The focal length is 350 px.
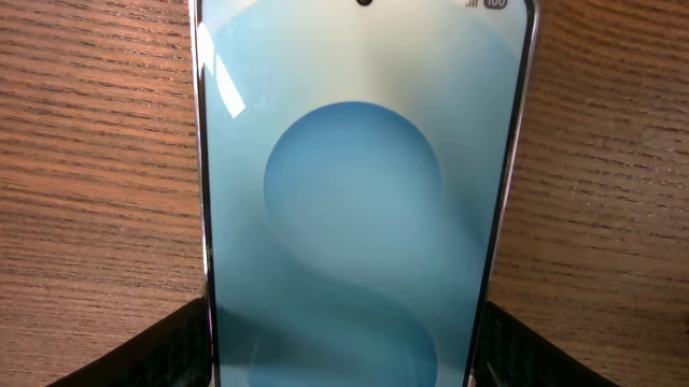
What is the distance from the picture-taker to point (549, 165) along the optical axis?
0.087 meters

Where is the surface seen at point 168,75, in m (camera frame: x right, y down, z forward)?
(-0.042, -0.028, 0.082)

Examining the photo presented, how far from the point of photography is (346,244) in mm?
86

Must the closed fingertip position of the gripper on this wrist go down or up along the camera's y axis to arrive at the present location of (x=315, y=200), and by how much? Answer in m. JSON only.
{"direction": "up", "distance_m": 0.032}

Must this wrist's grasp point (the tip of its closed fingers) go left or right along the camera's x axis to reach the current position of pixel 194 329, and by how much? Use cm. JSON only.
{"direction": "left", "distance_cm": 3.6}

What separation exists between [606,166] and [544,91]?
0.086 feet

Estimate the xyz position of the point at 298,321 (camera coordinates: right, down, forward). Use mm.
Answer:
(-12, 34, 92)

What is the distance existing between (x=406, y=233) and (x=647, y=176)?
6.4cm

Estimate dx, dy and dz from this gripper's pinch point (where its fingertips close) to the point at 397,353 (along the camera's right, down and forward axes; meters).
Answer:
(0.015, 0.010, 0.000)

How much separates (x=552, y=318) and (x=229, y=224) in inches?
3.65

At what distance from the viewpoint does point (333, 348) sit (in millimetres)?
94

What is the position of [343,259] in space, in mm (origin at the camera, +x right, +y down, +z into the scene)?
(0, 16, 87)

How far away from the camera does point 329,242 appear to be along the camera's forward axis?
0.086 meters

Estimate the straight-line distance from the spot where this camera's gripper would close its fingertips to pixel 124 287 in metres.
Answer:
0.061

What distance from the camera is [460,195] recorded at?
0.282 ft

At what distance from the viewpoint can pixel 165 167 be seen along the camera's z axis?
88 millimetres

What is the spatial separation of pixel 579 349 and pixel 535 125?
0.225ft

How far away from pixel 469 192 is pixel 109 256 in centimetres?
9.6

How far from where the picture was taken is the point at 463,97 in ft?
0.263

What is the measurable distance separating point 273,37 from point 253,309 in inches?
2.63

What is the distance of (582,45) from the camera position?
0.080m

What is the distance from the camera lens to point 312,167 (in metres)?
0.082
